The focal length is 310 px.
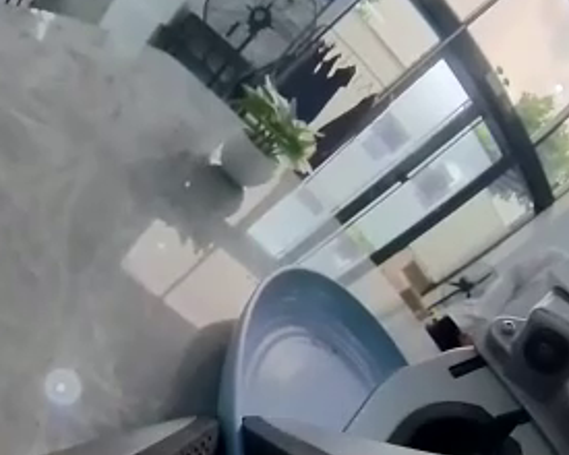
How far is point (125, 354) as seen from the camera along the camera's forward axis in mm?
104

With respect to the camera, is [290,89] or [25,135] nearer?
[25,135]

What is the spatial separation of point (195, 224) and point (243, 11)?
3166mm

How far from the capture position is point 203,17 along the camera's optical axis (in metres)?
2.567

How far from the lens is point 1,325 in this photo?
0.071 m

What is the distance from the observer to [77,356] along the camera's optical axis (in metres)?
0.088

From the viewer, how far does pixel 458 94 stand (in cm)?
333.2

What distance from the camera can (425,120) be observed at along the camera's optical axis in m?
3.479

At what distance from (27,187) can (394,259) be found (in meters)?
4.158

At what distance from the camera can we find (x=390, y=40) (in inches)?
121.31

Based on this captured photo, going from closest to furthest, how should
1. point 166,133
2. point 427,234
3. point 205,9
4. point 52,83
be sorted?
point 52,83 < point 166,133 < point 205,9 < point 427,234

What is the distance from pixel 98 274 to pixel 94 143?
0.101 meters

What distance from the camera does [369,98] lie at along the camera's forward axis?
3.094 metres

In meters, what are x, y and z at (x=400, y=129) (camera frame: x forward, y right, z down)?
(3.519, 1.322, -1.115)

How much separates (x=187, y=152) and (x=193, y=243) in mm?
122

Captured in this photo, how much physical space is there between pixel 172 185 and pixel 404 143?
3.798 meters

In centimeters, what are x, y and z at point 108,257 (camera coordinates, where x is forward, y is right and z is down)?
(12.9, -8.1, 1.3)

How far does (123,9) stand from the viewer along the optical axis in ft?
7.448

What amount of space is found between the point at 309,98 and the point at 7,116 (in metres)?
3.069

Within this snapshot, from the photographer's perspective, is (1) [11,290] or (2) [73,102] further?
(2) [73,102]

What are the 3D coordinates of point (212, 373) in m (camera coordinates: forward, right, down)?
(0.136, -0.033, 0.070)

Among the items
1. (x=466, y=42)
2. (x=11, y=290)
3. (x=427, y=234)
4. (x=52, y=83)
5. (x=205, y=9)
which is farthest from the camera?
(x=427, y=234)

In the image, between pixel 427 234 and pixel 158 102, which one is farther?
pixel 427 234
